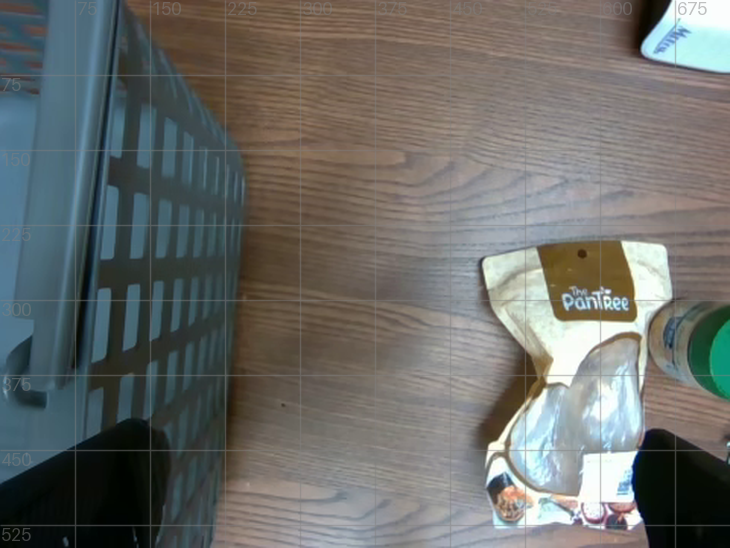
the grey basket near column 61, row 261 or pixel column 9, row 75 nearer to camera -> the grey basket near column 61, row 261
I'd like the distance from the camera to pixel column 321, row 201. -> approx. 41.0 centimeters
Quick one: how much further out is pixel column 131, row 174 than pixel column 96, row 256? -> approx. 3.0 centimeters
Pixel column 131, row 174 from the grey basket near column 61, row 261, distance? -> approx. 5.7 centimeters
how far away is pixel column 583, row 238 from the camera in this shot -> approx. 39.4 centimeters
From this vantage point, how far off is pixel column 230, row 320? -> approx. 38.1 centimeters
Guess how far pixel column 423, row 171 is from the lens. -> approx. 40.3 centimeters
